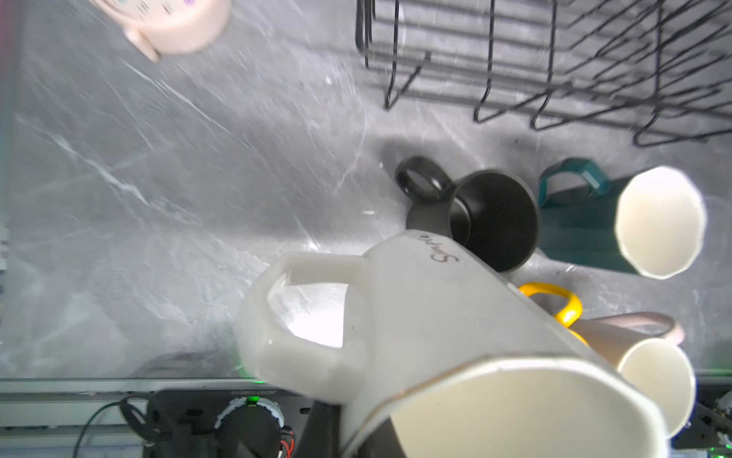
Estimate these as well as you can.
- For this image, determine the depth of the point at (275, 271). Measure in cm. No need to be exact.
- 9 centimetres.
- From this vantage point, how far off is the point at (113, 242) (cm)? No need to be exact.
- 26 centimetres.
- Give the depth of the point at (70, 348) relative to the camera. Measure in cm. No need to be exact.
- 25 centimetres.
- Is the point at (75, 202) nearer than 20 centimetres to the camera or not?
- No.
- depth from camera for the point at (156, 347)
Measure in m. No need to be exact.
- 0.26 metres.
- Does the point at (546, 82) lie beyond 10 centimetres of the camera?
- Yes.
